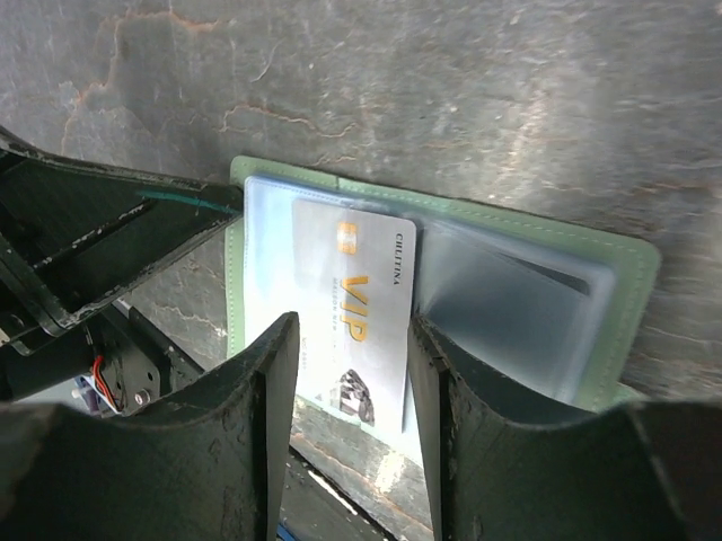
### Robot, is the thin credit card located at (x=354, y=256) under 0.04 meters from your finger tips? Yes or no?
yes

